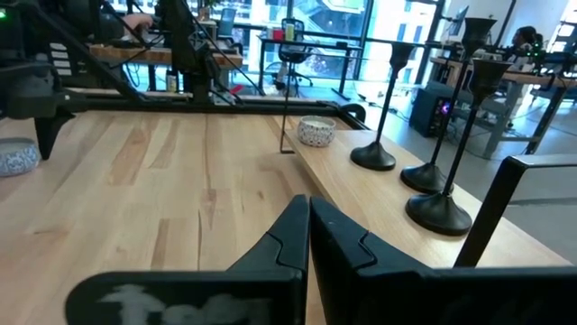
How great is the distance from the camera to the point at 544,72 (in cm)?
269.6

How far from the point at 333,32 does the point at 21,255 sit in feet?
13.742

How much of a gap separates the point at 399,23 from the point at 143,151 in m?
4.412

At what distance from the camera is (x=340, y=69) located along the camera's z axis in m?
4.116

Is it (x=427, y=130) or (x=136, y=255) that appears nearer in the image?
(x=136, y=255)

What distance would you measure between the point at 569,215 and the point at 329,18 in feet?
10.649

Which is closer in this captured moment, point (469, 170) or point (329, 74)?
point (469, 170)

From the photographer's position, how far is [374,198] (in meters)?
0.350

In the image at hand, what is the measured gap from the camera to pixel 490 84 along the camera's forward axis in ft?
0.851

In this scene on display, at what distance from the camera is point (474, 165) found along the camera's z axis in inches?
110.31

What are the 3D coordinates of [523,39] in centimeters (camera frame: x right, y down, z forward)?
(225.4, -117.7, 277.0)

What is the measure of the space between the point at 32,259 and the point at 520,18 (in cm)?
457.7

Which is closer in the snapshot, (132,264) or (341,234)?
(341,234)

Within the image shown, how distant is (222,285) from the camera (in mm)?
35

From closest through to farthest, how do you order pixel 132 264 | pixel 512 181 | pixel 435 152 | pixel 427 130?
pixel 512 181, pixel 132 264, pixel 435 152, pixel 427 130

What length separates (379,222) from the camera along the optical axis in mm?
308

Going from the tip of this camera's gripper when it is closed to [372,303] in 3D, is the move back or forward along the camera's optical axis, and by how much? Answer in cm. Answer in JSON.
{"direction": "back", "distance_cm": 5.9}

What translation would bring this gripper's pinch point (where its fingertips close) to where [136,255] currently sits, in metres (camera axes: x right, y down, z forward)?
(-0.162, 0.075, 0.183)

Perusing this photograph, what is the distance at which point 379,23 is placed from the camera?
4.004 meters

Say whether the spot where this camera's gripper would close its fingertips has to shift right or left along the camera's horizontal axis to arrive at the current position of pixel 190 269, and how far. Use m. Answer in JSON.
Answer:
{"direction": "left", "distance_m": 0.105}

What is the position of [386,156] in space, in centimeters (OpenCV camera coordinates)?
(14.6, -0.9, 43.3)

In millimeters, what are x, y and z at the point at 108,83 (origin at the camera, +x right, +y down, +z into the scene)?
(-399, -176, 648)

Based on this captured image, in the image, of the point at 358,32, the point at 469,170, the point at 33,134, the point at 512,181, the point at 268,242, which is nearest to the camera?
the point at 268,242

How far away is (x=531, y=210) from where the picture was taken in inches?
86.33

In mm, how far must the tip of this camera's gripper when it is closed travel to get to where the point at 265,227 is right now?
253

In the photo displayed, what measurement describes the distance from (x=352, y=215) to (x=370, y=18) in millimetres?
4304

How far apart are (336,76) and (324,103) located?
3505 mm
